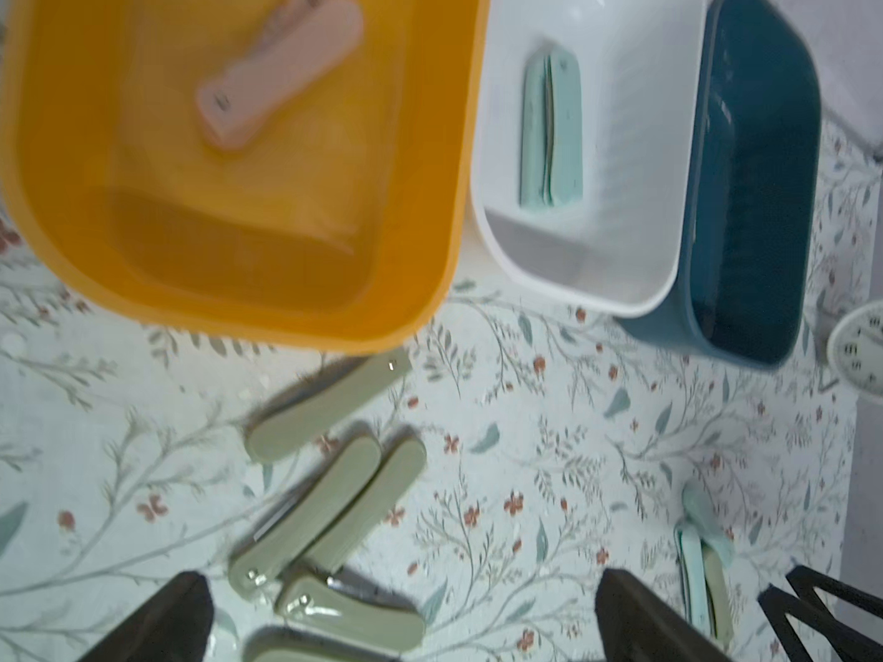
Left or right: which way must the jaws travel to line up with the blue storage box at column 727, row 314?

Right

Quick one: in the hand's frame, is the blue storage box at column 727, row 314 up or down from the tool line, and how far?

53 mm down

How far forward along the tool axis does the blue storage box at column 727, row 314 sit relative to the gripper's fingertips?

About 297 mm

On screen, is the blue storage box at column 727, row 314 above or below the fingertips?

Above

